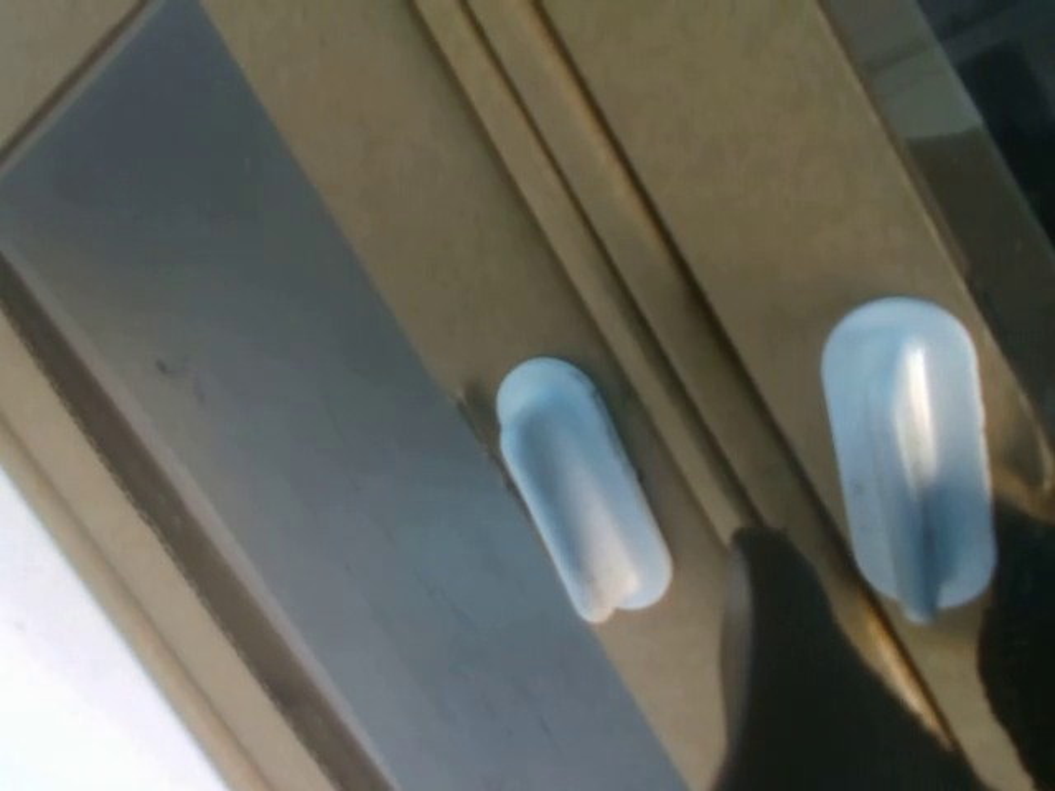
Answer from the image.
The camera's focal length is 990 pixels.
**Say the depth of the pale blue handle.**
108 mm

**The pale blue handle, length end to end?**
37 mm

